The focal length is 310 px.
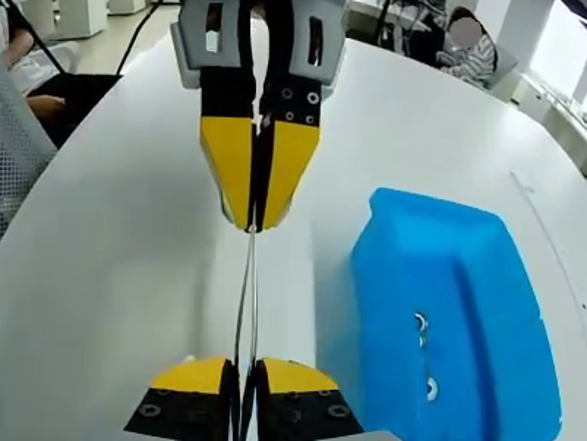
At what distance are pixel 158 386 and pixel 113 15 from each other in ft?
14.67

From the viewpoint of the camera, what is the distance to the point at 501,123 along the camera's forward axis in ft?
1.88

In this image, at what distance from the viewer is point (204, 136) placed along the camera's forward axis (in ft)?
0.38

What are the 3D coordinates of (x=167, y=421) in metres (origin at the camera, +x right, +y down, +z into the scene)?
(-0.029, 0.050, 0.060)

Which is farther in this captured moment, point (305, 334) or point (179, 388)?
point (305, 334)

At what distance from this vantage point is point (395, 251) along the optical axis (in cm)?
15.1

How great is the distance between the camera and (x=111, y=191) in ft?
0.64

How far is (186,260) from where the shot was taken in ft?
0.58

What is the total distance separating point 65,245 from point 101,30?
11.870 ft

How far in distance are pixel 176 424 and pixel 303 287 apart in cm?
13.1

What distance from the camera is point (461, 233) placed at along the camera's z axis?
0.21m

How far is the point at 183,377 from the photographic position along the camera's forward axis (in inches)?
3.32

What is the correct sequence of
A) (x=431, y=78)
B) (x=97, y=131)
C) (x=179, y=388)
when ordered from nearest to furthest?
(x=179, y=388)
(x=97, y=131)
(x=431, y=78)

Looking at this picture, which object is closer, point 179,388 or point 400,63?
point 179,388

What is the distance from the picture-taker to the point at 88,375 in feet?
0.38

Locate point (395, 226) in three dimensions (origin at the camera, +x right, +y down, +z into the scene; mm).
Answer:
(68, 4, 198)

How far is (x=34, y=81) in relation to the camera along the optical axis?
0.55 meters

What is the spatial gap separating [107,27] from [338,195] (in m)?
3.77

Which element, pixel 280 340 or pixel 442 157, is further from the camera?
pixel 442 157

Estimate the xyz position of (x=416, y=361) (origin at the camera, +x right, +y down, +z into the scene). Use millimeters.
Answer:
(55, 59, 116)

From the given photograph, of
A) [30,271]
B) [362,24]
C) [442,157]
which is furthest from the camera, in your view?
[362,24]

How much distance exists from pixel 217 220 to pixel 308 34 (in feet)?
0.43

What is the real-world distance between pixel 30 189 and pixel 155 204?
127mm
